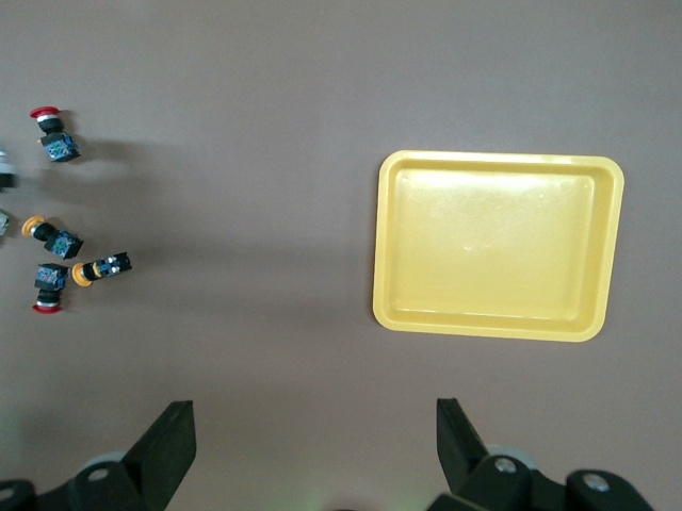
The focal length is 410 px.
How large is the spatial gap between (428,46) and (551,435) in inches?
24.59

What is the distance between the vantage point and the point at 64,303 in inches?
27.57

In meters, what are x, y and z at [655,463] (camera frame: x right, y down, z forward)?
(0.489, 0.324, 0.641)

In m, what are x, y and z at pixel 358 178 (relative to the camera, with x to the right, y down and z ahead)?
(0.022, -0.118, 0.618)

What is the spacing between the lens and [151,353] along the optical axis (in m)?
0.699

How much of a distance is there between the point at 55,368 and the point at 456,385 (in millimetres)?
692

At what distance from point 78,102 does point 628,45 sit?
2.653ft

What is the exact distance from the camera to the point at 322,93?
0.604m

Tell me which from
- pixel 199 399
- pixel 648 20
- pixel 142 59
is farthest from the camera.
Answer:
pixel 199 399

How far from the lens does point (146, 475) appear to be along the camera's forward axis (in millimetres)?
114

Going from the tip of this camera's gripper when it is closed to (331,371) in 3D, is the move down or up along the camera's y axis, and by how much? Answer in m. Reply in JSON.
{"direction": "down", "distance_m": 0.126}

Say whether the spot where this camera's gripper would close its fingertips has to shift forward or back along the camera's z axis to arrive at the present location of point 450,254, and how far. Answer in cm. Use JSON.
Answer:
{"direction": "forward", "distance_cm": 46.0}

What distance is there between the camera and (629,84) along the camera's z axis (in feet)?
1.841

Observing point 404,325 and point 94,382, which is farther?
point 94,382

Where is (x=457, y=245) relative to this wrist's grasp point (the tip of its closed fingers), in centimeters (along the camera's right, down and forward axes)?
(18.2, -7.8, 45.6)

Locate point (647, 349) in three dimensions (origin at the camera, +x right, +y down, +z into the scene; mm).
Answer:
(458, 140, 615)

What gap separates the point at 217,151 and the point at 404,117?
0.287 m

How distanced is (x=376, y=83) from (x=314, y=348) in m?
0.417

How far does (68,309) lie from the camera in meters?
0.701

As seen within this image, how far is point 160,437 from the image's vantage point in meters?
0.122

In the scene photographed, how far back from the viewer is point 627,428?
63.7 centimetres

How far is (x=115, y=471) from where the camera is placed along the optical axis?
10.5 cm

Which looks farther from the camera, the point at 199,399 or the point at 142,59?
the point at 199,399

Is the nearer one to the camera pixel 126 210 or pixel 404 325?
pixel 404 325

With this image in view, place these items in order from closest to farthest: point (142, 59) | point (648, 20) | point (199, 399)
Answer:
1. point (648, 20)
2. point (142, 59)
3. point (199, 399)

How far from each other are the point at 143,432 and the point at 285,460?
10.17 inches

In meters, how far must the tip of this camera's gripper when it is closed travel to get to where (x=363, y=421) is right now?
0.558
